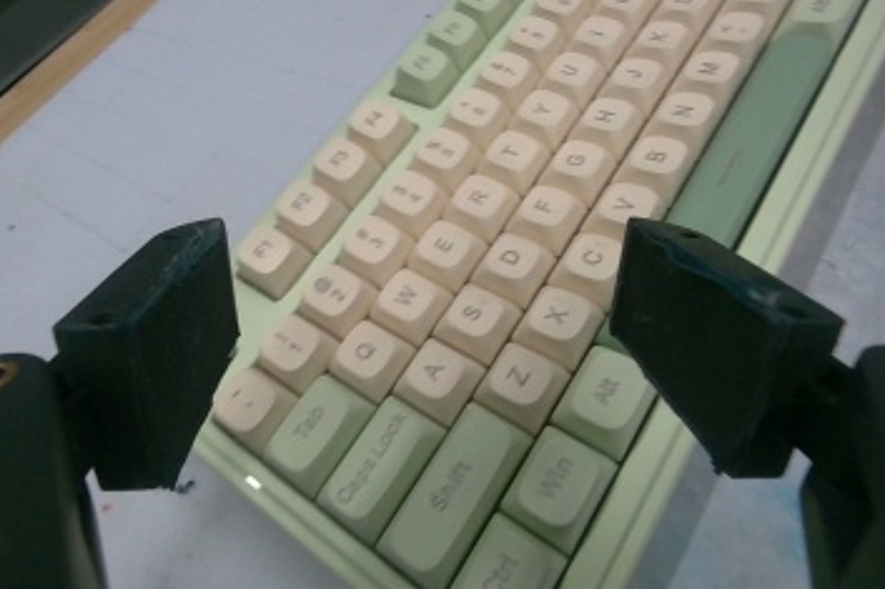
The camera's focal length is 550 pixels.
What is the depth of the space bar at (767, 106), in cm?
14.4
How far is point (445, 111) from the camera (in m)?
0.18
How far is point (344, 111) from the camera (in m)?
0.25
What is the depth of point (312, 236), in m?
0.17
